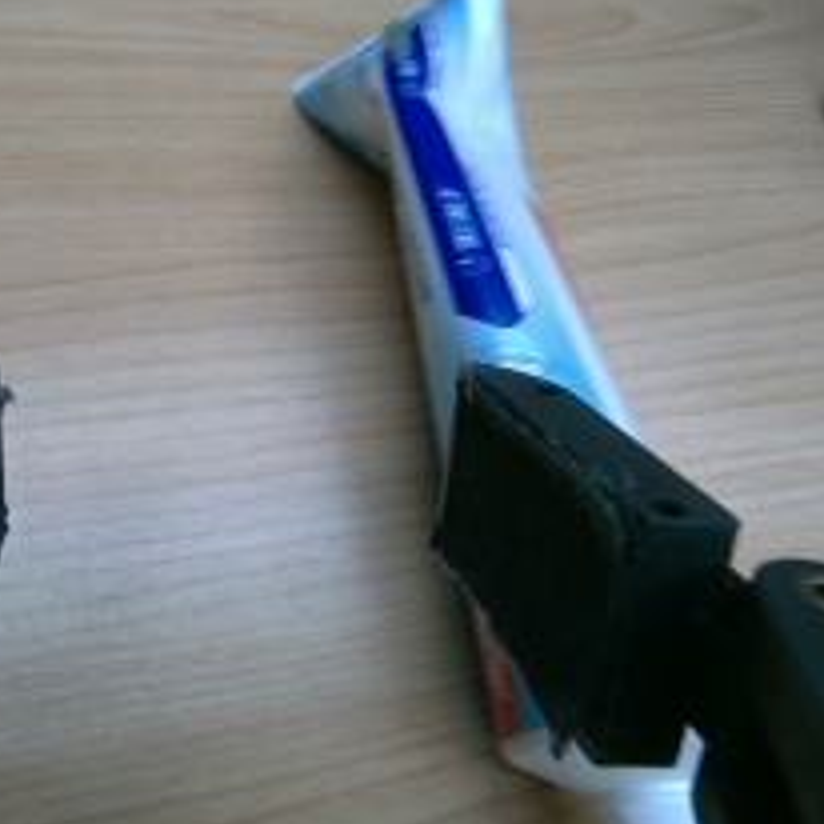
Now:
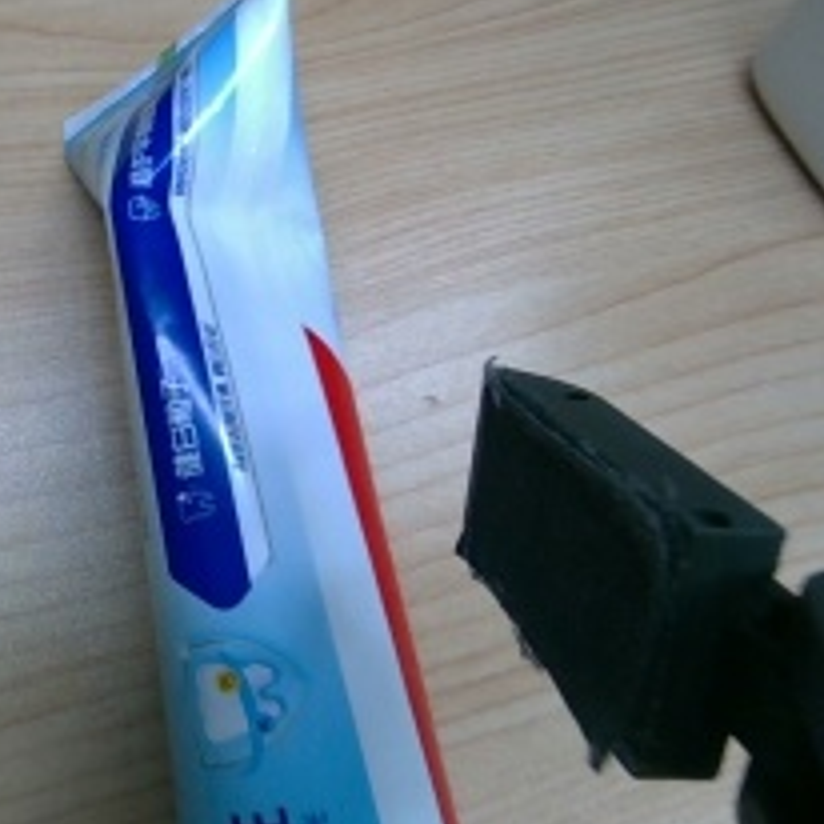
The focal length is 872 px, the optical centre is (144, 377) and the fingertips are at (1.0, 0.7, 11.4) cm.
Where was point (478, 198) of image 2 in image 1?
[619, 165]
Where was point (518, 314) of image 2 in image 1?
[657, 244]
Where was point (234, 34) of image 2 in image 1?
out of view
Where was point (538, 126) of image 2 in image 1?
[664, 122]
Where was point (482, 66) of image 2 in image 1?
[614, 78]
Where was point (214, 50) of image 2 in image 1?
[447, 7]
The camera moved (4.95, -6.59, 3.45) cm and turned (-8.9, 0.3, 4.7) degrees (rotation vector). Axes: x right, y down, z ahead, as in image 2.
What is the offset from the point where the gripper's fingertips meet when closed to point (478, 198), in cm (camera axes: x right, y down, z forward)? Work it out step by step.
In image 1: (619, 165)
Lens distortion: small
With the camera's turn undone = (619, 165) rotated by (8.9, -0.3, -4.7) degrees = (614, -26)
Shift in y = -26 - 198 = -224 px
Pixels from centre = -26 - 377 = -403 px
Depth = (focal length * move down - pixels from centre * move ahead) / shift = (872 * (-6.59) - (-403) * 3.45) / (-224) = (-5746.48 - (-1390.35)) / (-224) = -4356.13 / (-224) = 19.4 cm
Right of the camera = (x - centre x) * depth / focal length = (478 - 144) * 19.4 / 872 = 7.4 cm
Down from the camera = (y - centre y) * depth / focal length = (198 - 377) * 19.4 / 872 = -4.0 cm
Offset = (right, down, depth) - fingertips = (7.4, -4.0, 19.4) - (1.0, 0.7, 11.4) = (6.4, -4.7, 8.0) cm
Is that point where the fingertips would close? no
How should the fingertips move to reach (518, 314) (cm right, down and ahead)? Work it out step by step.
In image 1: (657, 244)
Lens distortion: small
With the camera's turn undone = (657, 244) rotated by (8.9, -0.3, -4.7) degrees = (653, 58)
Shift in y = 58 - 314 = -256 px
Pixels from centre = 58 - 377 = -319 px
Depth = (focal length * move down - pixels from centre * move ahead) / shift = (872 * (-6.59) - (-319) * 3.45) / (-256) = (-5746.48 - (-1100.55)) / (-256) = -4645.93 / (-256) = 18.1 cm
Right of the camera = (x - centre x) * depth / focal length = (518 - 144) * 18.1 / 872 = 7.8 cm
Down from the camera = (y - centre y) * depth / focal length = (314 - 377) * 18.1 / 872 = -1.3 cm
Offset = (right, down, depth) - fingertips = (7.8, -1.3, 18.1) - (1.0, 0.7, 11.4) = (6.8, -2.0, 6.7) cm
Is that point where the fingertips would close? no
